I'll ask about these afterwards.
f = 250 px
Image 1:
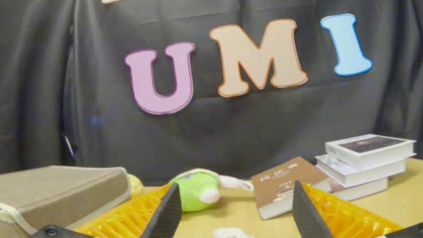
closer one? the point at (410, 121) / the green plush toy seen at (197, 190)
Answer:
green plush toy seen at (197, 190)
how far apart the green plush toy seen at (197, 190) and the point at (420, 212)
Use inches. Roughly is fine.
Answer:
19
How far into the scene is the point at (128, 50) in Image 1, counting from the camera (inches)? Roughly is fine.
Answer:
40
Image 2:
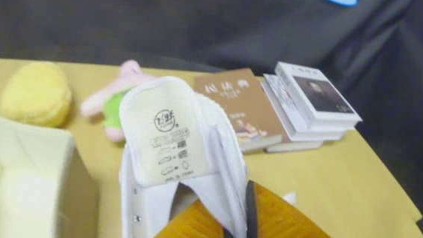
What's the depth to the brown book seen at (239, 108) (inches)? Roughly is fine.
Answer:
23
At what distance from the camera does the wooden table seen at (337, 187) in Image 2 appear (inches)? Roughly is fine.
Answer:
20
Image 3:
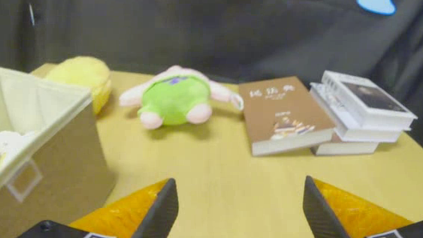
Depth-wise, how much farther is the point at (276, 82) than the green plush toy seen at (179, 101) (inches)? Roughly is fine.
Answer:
9
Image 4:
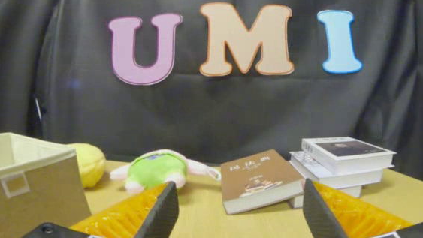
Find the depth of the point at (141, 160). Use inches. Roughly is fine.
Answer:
21
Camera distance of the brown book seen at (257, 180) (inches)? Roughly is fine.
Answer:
21
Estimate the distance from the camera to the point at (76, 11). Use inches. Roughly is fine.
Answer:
35
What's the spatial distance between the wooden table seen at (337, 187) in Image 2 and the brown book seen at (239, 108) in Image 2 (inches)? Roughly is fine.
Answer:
13
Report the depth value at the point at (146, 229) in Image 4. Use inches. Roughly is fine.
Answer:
4
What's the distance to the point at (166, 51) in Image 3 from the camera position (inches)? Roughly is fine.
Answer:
33
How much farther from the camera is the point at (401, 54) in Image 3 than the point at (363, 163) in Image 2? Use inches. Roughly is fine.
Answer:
7
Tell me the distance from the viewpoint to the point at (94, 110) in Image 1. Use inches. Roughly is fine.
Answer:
41
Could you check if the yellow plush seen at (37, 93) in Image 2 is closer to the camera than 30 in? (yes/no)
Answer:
Yes
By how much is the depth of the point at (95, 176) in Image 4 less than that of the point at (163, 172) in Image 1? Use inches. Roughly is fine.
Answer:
19
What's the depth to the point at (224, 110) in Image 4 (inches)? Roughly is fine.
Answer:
37
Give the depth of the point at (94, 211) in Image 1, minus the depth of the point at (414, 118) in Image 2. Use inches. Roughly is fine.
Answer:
-19
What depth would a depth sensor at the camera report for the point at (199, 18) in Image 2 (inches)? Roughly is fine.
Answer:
30
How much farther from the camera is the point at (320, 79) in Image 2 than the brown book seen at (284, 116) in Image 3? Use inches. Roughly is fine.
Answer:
9
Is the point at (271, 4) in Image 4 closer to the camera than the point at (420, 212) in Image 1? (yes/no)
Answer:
No
